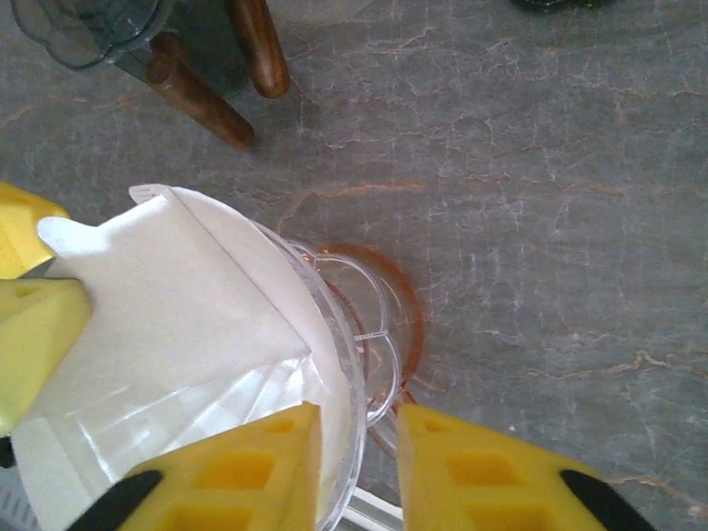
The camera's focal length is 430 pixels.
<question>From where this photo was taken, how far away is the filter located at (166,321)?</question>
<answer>Estimated at 0.131 m.</answer>
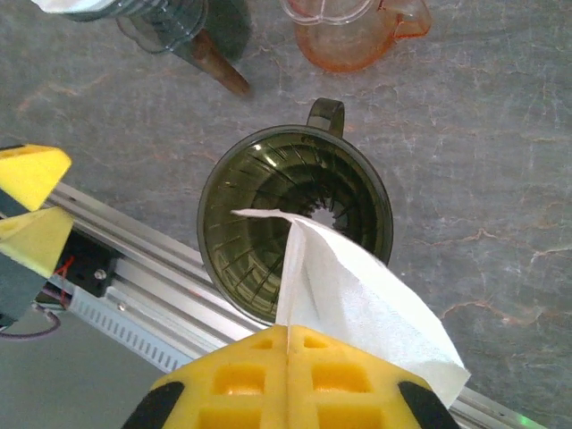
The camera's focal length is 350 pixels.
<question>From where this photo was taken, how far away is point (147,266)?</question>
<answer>Estimated at 0.444 m.</answer>
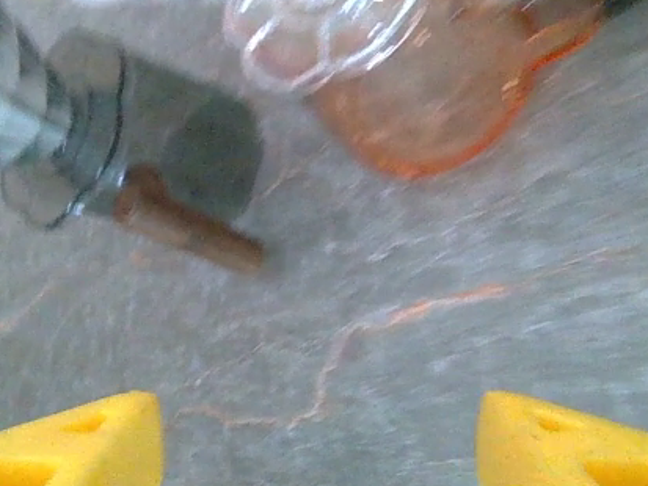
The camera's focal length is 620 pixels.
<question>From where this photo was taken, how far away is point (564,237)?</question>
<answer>Estimated at 0.239 m.</answer>
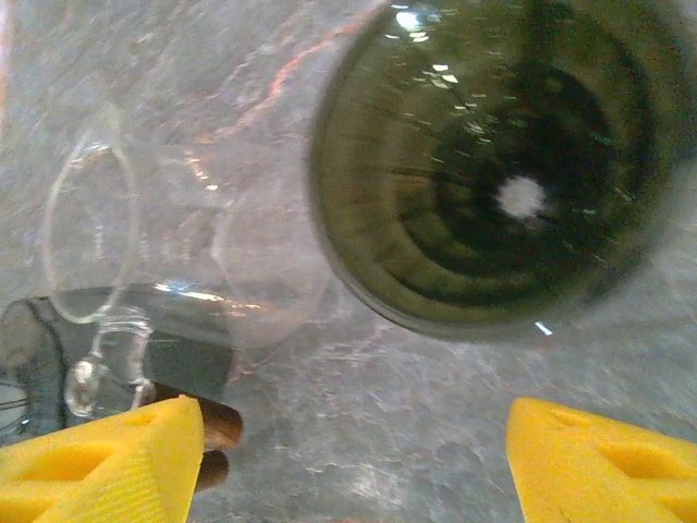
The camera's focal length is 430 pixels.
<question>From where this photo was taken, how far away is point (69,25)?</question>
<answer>Estimated at 0.430 m.</answer>
